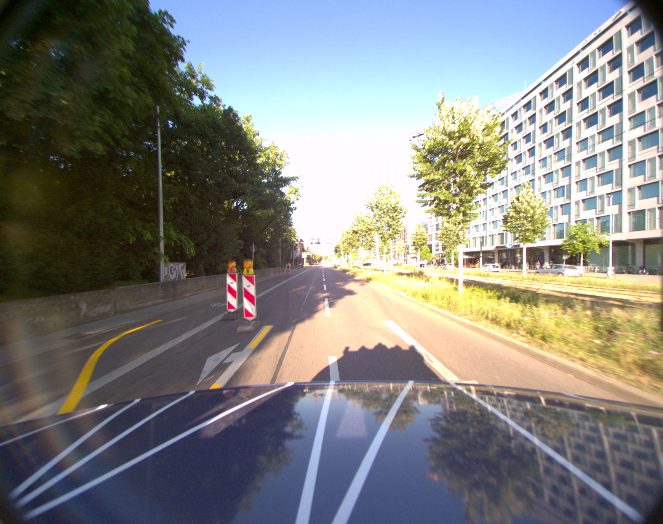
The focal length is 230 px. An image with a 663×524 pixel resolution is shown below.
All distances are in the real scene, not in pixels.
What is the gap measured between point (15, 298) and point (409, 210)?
18.2 meters

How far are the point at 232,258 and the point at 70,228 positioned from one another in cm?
1097

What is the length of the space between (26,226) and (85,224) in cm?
100

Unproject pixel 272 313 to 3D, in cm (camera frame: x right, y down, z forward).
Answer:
(-202, 162, 775)

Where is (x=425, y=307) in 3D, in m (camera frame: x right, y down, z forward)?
(2.96, 1.39, 7.45)

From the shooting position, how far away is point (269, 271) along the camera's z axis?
25.6m

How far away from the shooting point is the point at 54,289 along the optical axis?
634cm

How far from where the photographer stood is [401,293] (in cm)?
1040

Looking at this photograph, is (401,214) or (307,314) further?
(401,214)

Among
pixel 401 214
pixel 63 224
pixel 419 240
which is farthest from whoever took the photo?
pixel 419 240

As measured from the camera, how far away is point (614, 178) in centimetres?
2922

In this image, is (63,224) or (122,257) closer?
(63,224)

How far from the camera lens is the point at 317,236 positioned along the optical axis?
173 feet

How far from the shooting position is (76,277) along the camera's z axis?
6891 millimetres

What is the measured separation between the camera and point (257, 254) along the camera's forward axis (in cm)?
2315

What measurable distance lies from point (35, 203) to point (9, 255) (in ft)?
4.71

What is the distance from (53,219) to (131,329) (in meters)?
3.51

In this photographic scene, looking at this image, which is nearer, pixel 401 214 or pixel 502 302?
pixel 502 302

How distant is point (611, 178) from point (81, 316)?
49.0m

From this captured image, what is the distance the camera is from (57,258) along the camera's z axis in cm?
650

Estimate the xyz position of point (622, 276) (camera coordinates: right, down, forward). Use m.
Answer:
(31.47, 1.34, 25.26)

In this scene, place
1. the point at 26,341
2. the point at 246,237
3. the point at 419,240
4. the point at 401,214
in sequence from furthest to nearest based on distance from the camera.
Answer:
the point at 419,240, the point at 246,237, the point at 401,214, the point at 26,341

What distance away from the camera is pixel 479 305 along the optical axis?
6631mm
